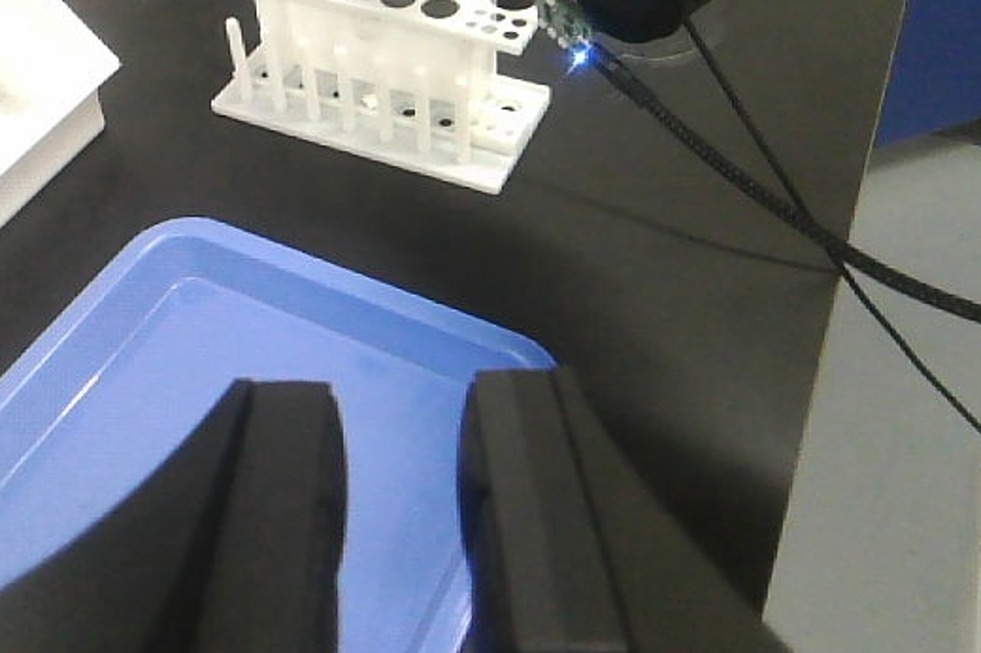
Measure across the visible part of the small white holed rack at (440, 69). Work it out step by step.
Real size ≈ 20.1 cm
Edges: (259, 19), (548, 100)
Apparent size = √((548 - 259)² + (100 - 19)²) = 300 px
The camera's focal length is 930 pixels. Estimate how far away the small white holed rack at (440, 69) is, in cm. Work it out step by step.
Distance from the camera = focal length × real size / apparent size = 930 × 20.1 / 300 = 62.3 cm
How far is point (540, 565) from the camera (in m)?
0.082
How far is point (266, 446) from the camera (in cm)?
10.1
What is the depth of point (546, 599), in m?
0.078
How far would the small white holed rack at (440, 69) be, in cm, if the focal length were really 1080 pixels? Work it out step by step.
Distance from the camera = focal length × real size / apparent size = 1080 × 20.1 / 300 = 72.4 cm
